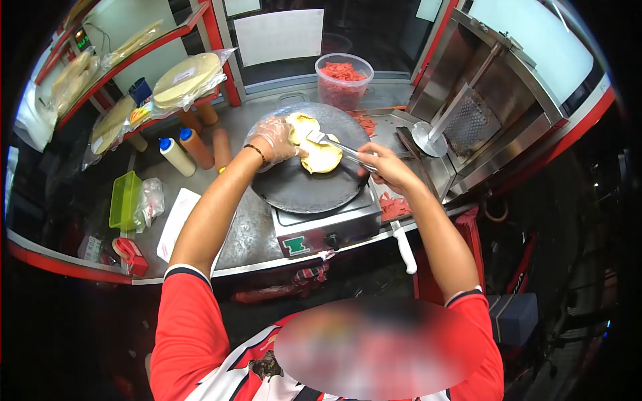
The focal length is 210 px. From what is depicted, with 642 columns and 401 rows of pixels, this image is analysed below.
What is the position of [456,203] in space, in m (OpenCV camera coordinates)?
(0.511, 0.001, 0.642)

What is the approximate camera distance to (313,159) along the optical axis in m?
0.48

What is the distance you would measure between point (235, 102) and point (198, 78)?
37.8 cm

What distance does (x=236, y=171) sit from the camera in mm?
360

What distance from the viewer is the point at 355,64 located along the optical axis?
0.67 metres

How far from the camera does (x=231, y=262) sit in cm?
56.5

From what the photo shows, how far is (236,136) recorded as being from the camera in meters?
0.71

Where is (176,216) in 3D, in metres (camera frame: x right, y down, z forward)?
(-0.506, 0.049, 0.603)

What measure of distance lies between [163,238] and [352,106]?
33.70 inches

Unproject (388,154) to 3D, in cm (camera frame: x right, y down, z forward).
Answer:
(14.2, -9.8, 39.5)

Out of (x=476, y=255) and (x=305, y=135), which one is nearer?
(x=305, y=135)

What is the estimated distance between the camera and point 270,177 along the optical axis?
20.04 inches

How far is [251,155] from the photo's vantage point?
379 millimetres

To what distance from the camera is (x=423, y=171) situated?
0.62 m

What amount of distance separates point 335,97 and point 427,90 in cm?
40.6

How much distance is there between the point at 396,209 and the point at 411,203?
0.21 m

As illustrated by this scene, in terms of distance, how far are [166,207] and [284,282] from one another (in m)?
0.77

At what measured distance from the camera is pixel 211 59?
41.6 centimetres

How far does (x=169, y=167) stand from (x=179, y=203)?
0.19m
